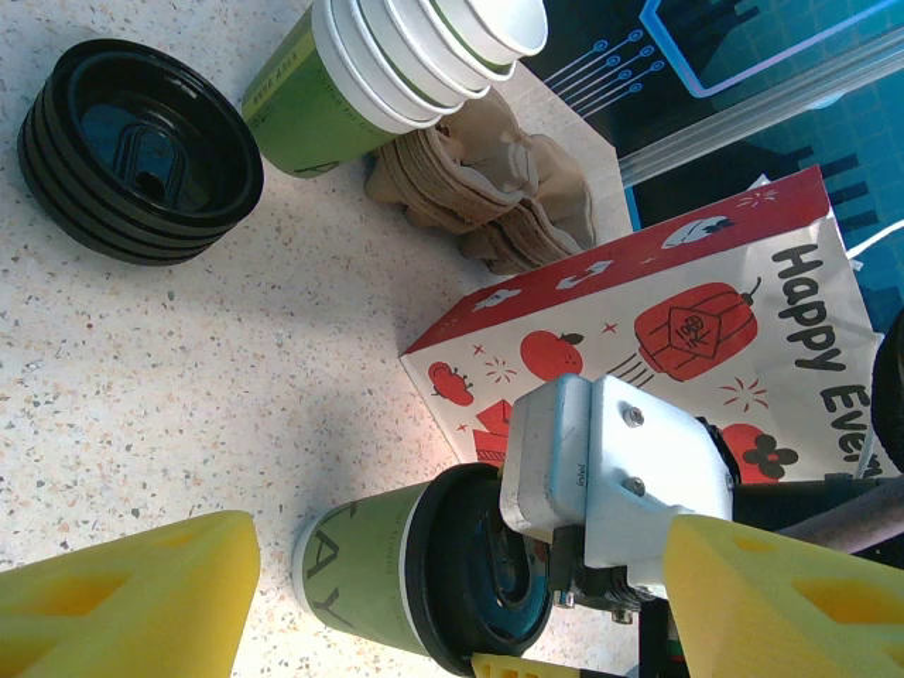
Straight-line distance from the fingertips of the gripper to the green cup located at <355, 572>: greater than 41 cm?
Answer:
no
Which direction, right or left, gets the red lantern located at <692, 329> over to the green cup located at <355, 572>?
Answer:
left
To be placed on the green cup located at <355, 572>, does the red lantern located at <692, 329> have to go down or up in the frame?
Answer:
down
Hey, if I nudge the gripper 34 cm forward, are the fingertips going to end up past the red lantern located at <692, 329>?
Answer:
yes
